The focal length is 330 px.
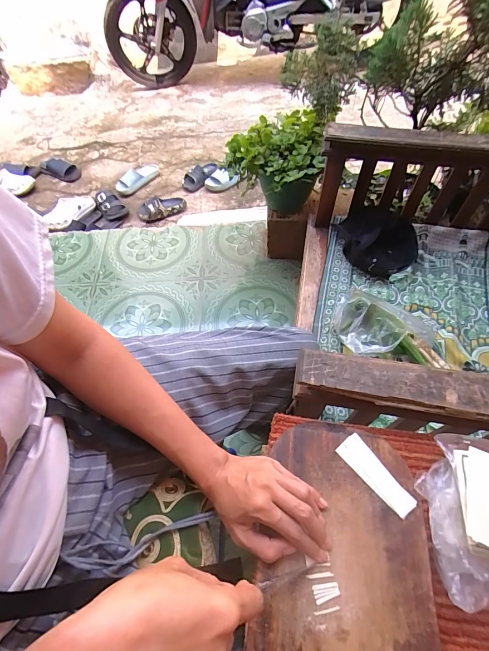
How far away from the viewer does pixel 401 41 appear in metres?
0.772

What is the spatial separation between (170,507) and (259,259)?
1.037 metres

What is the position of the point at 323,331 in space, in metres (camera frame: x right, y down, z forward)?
(0.184, 0.014, 0.767)

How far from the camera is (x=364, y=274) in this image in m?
0.850

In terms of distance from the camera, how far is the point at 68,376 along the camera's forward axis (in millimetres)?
355

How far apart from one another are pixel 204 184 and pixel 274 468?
1.592 metres

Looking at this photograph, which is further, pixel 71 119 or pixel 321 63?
pixel 71 119

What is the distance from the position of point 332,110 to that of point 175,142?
141.0 centimetres

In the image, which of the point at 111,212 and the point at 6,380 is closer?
the point at 6,380

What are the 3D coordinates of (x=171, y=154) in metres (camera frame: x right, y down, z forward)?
(-0.428, -1.009, 1.947)

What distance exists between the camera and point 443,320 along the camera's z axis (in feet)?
2.523

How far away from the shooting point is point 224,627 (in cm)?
20.5

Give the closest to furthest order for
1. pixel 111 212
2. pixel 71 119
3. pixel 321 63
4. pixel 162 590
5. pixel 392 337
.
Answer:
pixel 162 590 < pixel 392 337 < pixel 321 63 < pixel 111 212 < pixel 71 119

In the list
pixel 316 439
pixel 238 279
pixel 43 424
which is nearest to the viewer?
pixel 43 424

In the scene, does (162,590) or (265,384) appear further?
(265,384)

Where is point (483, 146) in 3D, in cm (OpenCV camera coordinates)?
(51.7, -38.9, 71.6)

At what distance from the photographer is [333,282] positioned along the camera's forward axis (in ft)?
2.771

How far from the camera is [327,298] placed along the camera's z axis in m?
0.815

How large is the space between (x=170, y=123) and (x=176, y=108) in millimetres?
381

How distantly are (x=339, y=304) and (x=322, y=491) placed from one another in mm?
493

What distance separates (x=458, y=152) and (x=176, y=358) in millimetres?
766

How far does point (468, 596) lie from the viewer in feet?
1.104

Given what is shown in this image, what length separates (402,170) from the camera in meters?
0.816
